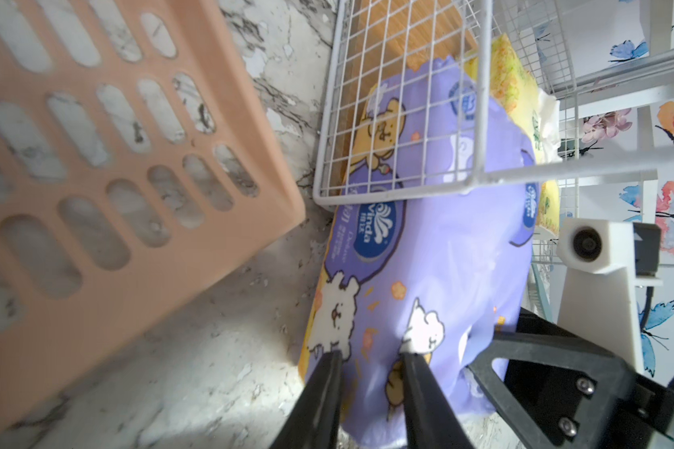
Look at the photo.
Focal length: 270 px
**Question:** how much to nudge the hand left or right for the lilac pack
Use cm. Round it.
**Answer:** 2 centimeters right

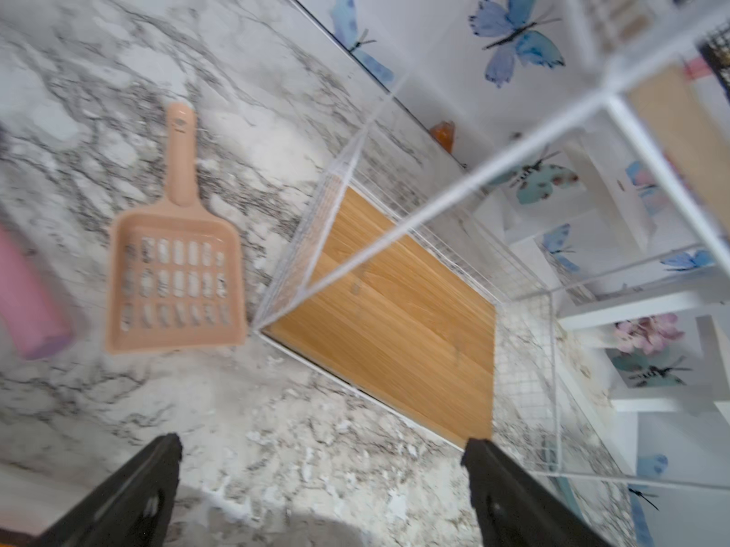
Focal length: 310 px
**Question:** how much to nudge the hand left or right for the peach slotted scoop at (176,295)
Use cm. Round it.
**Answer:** 11 centimeters left

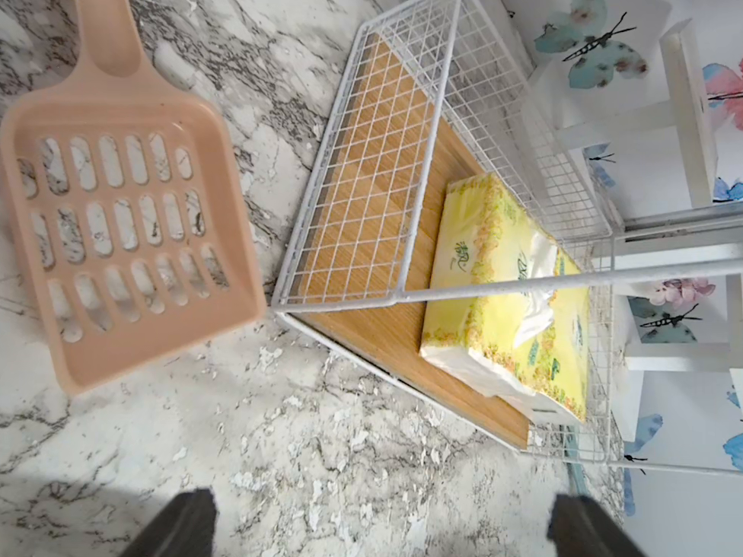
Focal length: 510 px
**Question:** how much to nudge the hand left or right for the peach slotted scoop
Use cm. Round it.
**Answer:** 11 centimeters left

